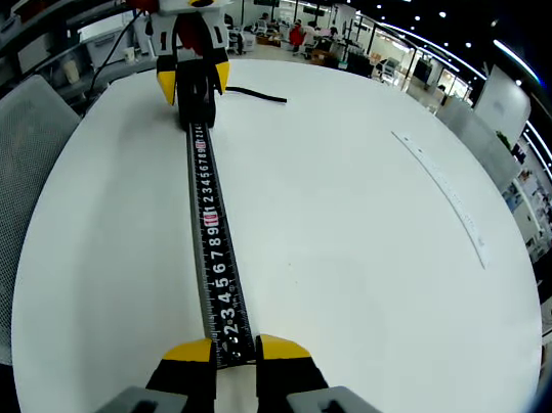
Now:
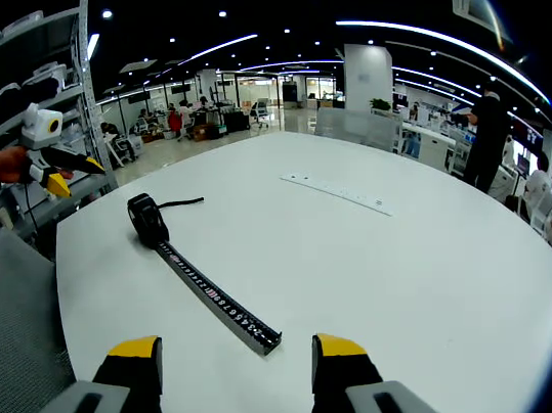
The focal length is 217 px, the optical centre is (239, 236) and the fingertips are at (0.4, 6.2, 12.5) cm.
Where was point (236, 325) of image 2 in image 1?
[206, 295]
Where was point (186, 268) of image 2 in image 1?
[206, 164]
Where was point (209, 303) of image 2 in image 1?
[197, 233]
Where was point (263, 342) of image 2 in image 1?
[227, 352]
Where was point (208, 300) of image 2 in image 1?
[198, 227]
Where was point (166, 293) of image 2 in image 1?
[159, 193]
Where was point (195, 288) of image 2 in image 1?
[193, 199]
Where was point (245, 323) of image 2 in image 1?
[223, 300]
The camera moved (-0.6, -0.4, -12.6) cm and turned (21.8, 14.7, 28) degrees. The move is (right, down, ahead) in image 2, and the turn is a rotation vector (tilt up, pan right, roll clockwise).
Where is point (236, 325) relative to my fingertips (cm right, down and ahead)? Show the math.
Match in image 1: (206, 295)
Lens distortion: small
With the camera's turn undone = (206, 295) rotated by (-21.8, -14.7, -28) degrees = (199, 432)
Parallax in y = 432 − 325 = 107 px
Pixels from centre = 432 − 236 = 196 px
Depth = (focal length × move down − pixels from centre × move ahead) / parallax = (217 × (-0.4) − 196 × (-12.6)) / 107 = (-86.8 − (-2469.6)) / 107 = 2382.8 / 107 = 22.3 cm
Right of the camera ≈ -0.4 cm
Down from the camera ≈ 9.7 cm
From the fingertips = (right, down, depth) − fingertips = (-0.4, 9.7, 22.3) − (0.4, 6.2, 12.5) = (-0.8, 3.5, 9.8) cm
Between the fingers? no
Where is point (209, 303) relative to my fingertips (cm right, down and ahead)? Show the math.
Match in image 1: (197, 233)
Lens distortion: small
With the camera's turn undone = (197, 233) rotated by (-21.8, -14.7, -28) degrees = (156, 360)
Parallax in y = 360 − 303 = 57 px
Pixels from centre = 360 − 236 = 124 px
Depth = (focal length × move down − pixels from centre × move ahead) / parallax = (217 × (-0.4) − 124 × (-12.6)) / 57 = (-86.8 − (-1562.4)) / 57 = 1475.6 / 57 = 25.9 cm
Right of the camera ≈ -3.7 cm
Down from the camera ≈ 8.3 cm
From the fingertips = (right, down, depth) − fingertips = (-3.7, 8.3, 25.9) − (0.4, 6.2, 12.5) = (-4.1, 2.1, 13.4) cm
Between the fingers? no
